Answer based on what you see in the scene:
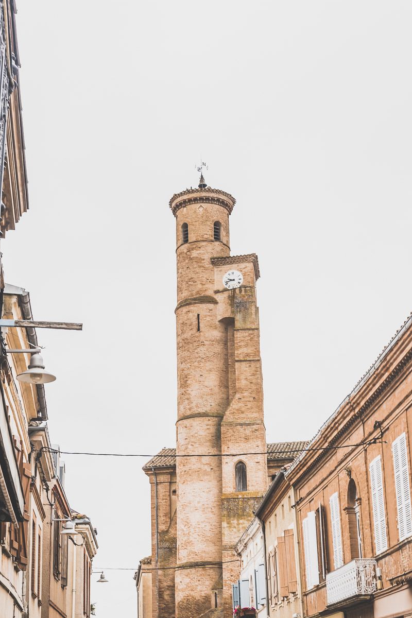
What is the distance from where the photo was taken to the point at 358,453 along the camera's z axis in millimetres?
17981

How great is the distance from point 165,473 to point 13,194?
44979mm

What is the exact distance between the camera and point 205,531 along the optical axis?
159ft

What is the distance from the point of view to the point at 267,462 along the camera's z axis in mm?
51106

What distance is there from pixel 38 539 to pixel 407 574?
38.2 feet

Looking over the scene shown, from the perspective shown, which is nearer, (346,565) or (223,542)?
(346,565)

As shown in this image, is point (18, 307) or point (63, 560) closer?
point (18, 307)

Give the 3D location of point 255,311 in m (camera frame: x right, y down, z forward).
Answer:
(2.79, 0.13, 51.53)

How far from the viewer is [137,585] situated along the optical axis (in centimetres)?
7413

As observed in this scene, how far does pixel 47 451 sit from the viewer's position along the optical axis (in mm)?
21902

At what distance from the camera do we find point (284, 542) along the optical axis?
26494 millimetres

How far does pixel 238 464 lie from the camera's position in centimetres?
4811

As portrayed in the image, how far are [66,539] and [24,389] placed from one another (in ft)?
43.0

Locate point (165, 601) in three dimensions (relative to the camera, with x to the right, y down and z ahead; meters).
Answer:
(-2.39, 17.25, 53.25)

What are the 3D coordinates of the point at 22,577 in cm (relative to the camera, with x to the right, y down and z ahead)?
(-392, 575, 1932)

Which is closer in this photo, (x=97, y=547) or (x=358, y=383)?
(x=358, y=383)

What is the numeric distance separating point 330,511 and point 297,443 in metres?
36.6

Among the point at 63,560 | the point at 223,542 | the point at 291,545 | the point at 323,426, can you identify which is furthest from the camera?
the point at 223,542

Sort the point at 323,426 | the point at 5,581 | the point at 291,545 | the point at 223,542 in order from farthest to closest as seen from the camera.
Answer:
1. the point at 223,542
2. the point at 291,545
3. the point at 323,426
4. the point at 5,581

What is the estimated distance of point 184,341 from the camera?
5251cm

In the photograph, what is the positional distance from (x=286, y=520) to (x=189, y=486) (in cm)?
2305

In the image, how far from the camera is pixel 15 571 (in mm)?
17607

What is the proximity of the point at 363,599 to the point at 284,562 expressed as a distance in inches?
381
